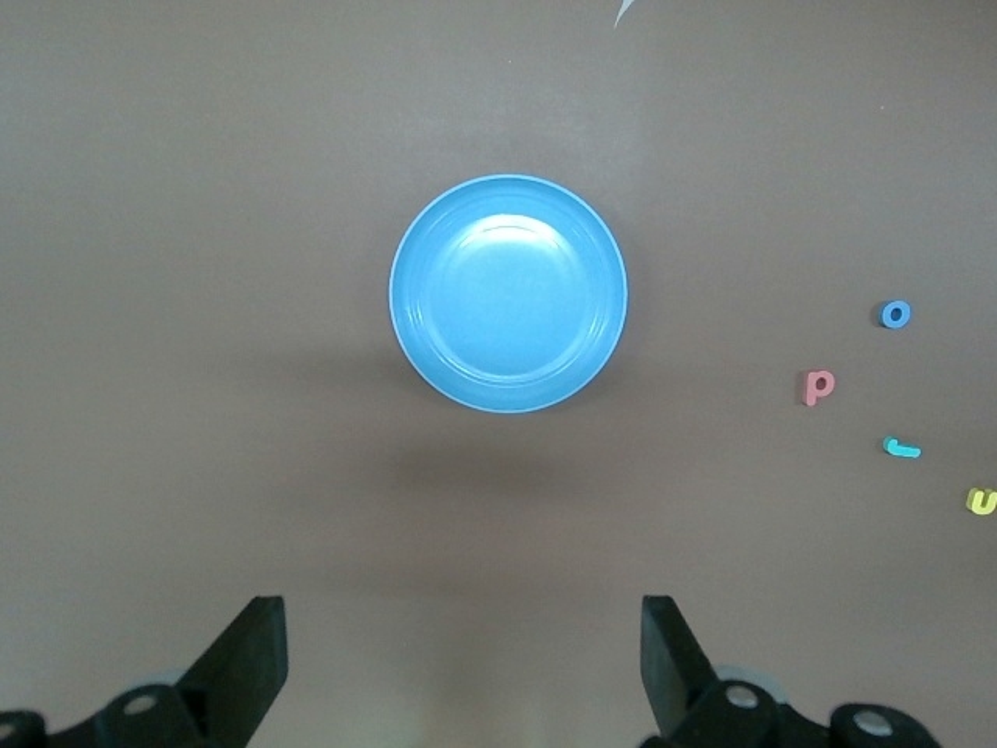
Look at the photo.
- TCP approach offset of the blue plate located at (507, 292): 366 mm
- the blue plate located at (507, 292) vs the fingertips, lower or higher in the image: higher
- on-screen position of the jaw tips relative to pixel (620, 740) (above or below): above
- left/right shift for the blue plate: right 13 mm
